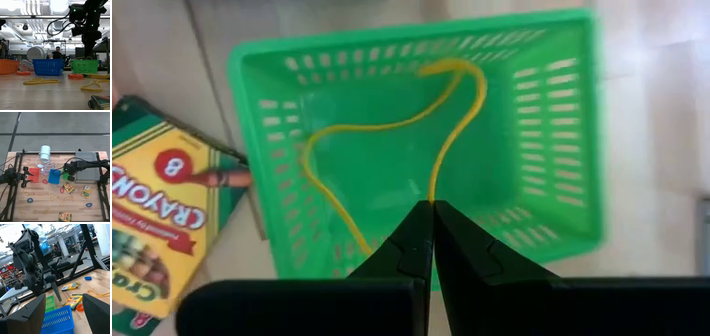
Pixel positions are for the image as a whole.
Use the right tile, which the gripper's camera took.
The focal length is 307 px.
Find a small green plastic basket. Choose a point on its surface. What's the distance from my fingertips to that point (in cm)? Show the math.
Where the fingertips would meet: at (439, 219), depth ~ 10.9 cm
Small green plastic basket: at (420, 149), depth ~ 18.3 cm
Ahead = object depth - fingertip depth = 18.3 - 10.9 = 7.4 cm
Right of the fingertips ~ -0.4 cm
Down from the fingertips ~ -3.0 cm
Total distance = sqrt(ahead**2 + right**2 + down**2) = sqrt(7.4**2 + (-0.4)**2 + (-3.0)**2) = 8.0 cm
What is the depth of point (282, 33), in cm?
16.2
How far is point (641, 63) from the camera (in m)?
0.202
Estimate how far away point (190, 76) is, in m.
0.158
